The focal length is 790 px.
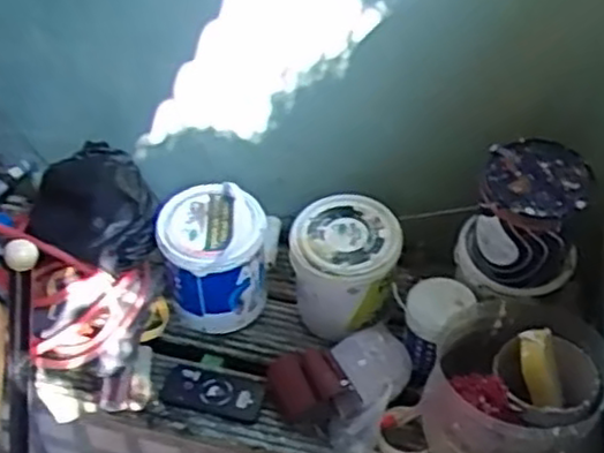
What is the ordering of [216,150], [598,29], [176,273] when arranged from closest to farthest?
[598,29] → [176,273] → [216,150]

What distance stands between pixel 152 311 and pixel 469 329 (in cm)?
51.7

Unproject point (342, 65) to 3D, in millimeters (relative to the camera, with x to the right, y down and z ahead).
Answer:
(64, -252, 1243)

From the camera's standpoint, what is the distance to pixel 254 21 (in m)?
1.189

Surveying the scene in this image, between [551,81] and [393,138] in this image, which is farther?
[393,138]

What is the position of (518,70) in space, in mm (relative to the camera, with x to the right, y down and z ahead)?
(335, -241, 1241)

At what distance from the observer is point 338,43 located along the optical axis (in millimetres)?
1204

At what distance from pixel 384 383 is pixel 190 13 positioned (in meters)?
0.662

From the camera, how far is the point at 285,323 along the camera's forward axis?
1391 millimetres

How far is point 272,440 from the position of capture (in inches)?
47.54

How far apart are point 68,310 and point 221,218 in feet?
1.012

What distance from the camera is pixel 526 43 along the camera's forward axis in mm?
1194

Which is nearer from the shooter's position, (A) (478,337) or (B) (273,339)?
(A) (478,337)

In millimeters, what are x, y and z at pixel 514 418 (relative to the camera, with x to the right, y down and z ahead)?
(285, 258, 1055)

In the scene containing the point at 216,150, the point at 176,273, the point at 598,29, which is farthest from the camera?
the point at 216,150

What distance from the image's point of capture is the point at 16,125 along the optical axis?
1.401 metres

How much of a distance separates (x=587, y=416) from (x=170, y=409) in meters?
0.617

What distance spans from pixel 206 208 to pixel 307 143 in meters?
0.242

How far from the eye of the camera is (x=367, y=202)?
4.318ft

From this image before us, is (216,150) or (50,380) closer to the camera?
(50,380)

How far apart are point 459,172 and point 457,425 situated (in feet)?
1.704

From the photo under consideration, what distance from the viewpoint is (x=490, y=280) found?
1220 millimetres

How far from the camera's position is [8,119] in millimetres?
1393
